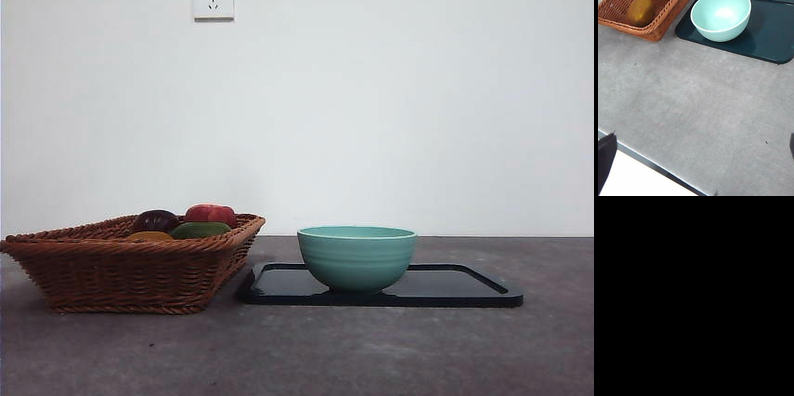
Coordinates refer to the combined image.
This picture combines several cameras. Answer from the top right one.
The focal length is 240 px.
Current distance from fingertips to the mint-teal bowl @ [720, 14], in inches?
=> 17.0in
can u tell if the plate @ [778, 27] is left or right of gripper
=> right
Find the depth of the plate @ [778, 27]. [inches]
=> 18.8in
